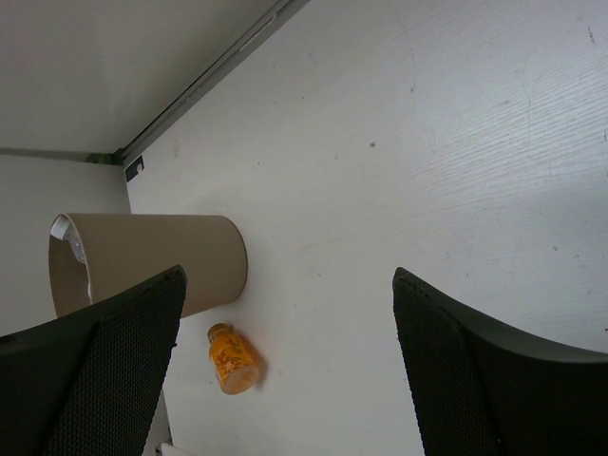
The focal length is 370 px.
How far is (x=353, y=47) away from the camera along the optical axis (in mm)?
446

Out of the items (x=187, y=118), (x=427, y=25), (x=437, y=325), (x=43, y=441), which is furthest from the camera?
(x=187, y=118)

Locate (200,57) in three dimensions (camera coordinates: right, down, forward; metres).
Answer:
(-0.178, -0.304, 0.637)

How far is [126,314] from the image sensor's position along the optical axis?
100mm

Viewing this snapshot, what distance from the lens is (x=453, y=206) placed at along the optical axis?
0.380 meters

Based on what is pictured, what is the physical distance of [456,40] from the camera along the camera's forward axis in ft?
1.196

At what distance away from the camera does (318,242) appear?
510 millimetres

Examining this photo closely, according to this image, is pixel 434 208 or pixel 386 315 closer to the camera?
pixel 434 208

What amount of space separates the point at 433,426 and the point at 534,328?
297 mm

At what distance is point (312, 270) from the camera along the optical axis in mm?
522

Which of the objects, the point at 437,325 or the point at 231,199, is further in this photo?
the point at 231,199

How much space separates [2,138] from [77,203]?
0.200 metres

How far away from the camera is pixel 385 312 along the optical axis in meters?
0.447

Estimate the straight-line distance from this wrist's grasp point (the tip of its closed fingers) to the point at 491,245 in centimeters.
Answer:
28.1

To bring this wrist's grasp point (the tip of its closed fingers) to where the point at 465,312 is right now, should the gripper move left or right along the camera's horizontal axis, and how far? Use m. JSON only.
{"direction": "right", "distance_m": 0.049}

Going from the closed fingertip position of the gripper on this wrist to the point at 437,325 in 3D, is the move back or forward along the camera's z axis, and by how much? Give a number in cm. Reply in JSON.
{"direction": "back", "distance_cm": 5.1}

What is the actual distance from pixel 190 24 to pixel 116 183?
579 mm

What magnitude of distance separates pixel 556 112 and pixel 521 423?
1.104 feet

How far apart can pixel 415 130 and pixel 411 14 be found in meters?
0.123

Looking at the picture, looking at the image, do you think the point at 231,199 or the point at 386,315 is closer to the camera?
the point at 386,315

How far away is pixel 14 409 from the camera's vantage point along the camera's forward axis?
6.2 centimetres

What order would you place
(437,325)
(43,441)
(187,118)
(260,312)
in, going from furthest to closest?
(187,118) > (260,312) > (437,325) > (43,441)

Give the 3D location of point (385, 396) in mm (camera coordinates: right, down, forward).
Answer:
(100, 200, 455)

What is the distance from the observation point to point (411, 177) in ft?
1.342

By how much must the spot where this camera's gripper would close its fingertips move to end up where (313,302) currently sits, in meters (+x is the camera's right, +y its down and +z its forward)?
(0.019, 0.081, 0.378)

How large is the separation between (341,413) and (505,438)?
0.484 metres

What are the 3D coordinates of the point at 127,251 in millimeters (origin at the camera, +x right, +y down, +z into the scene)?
(-225, 22, 473)
